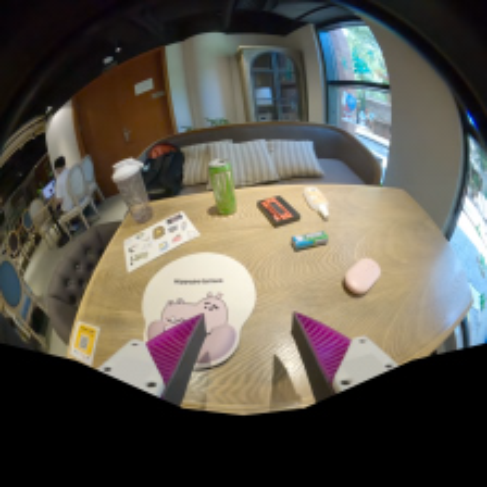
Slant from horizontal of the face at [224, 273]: 1 degree
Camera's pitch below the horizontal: 43 degrees
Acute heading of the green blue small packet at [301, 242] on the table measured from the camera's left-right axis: 7 degrees
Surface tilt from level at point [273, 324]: 0 degrees
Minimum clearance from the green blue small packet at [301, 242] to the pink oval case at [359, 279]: 9 centimeters
